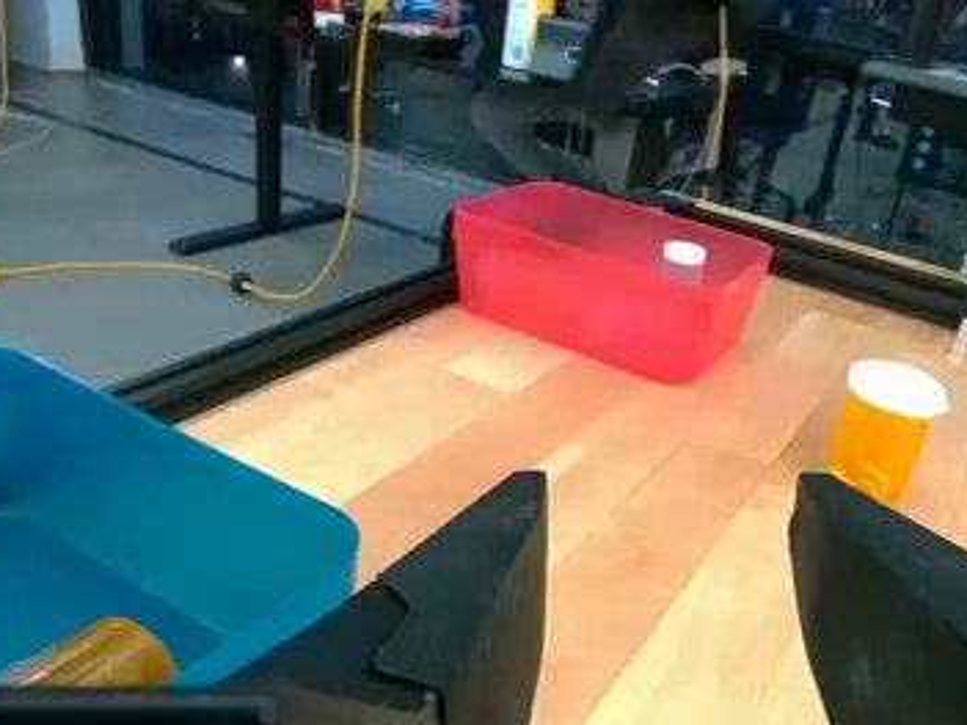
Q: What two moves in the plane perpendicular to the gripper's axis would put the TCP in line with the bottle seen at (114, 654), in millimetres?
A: 135 mm to the left, then 94 mm down
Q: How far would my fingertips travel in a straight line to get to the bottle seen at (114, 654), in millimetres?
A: 191 mm
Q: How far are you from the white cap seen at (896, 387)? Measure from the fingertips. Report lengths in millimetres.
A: 343 mm
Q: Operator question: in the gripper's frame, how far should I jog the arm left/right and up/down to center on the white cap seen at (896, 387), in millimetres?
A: 135 mm to the right, then 97 mm down
